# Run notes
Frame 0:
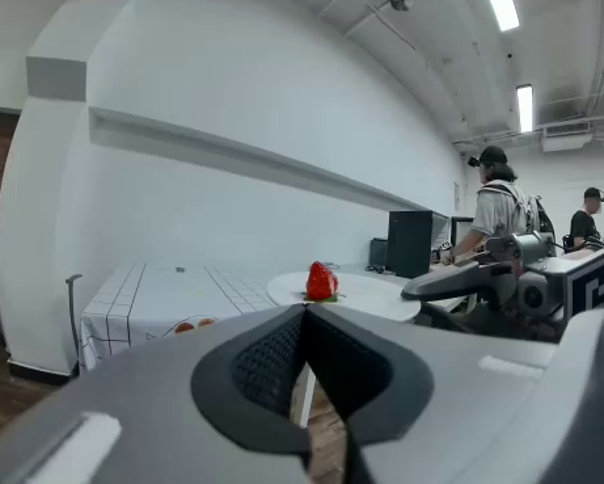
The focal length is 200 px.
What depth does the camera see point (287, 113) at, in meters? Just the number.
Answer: 0.97
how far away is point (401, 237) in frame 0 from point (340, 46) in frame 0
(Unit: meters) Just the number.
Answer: 1.59
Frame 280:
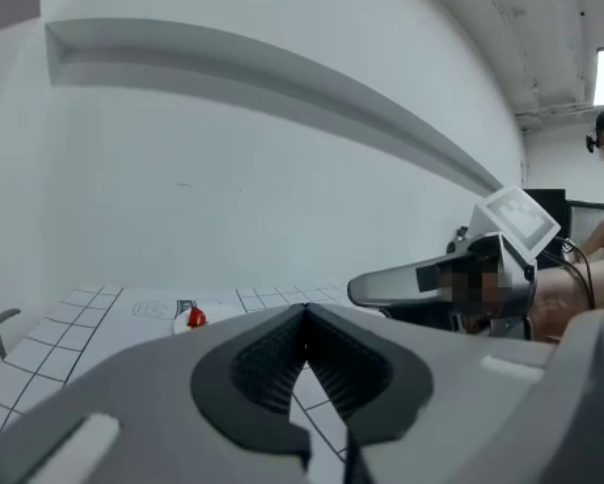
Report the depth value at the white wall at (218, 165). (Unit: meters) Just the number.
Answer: 0.56
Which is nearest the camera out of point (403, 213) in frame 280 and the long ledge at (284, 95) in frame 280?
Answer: long ledge at (284, 95) in frame 280
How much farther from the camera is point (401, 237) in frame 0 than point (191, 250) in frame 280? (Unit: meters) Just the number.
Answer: 0.67
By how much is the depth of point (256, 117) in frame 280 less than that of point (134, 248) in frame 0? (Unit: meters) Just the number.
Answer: 0.24
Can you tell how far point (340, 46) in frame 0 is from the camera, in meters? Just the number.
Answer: 1.11
